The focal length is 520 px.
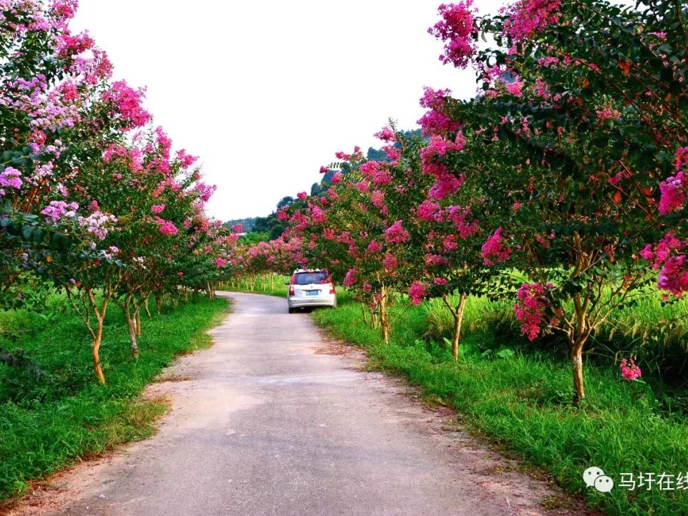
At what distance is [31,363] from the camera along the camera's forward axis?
394cm

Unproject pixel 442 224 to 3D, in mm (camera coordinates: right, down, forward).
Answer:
(1248, -428, 6690)

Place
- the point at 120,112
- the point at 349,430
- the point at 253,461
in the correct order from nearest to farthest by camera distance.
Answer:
the point at 253,461 → the point at 349,430 → the point at 120,112

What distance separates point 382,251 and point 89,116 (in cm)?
653

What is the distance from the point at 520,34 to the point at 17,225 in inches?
143

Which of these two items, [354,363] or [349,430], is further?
[354,363]

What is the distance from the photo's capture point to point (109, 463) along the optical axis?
4.55m

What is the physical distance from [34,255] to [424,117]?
10.5ft

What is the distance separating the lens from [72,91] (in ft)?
18.7

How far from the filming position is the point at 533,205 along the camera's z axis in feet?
13.9

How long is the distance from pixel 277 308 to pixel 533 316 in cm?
1934

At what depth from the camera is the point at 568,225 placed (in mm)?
3424

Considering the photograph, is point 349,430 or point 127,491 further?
point 349,430

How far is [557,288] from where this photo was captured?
345cm

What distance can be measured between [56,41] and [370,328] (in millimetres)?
10032

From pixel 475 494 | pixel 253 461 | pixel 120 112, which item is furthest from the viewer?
pixel 120 112

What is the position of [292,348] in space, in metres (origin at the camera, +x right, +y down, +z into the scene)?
(-1.11, 1.95, 11.26)

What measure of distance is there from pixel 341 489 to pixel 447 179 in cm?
261

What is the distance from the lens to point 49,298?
21.9m

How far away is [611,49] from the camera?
8.66ft

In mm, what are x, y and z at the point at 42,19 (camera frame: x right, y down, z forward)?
(-2531, -2002, 4345)

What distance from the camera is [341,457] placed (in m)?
4.53

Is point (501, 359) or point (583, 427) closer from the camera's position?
point (583, 427)
